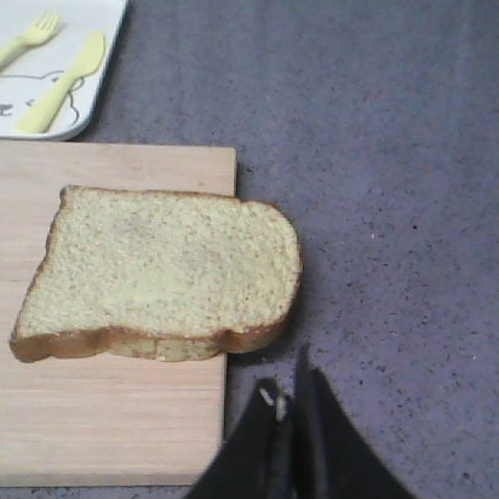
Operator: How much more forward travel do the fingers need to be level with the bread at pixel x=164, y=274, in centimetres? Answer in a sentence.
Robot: The bread at pixel x=164, y=274 lies ahead of the gripper tips, along the gripper axis, by 20.1 cm.
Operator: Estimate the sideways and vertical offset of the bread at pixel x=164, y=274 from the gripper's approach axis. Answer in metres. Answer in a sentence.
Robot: In the gripper's frame, pointing the fingers straight at the bread at pixel x=164, y=274 calls for a shift of 0.067 m to the left and 0.050 m down.
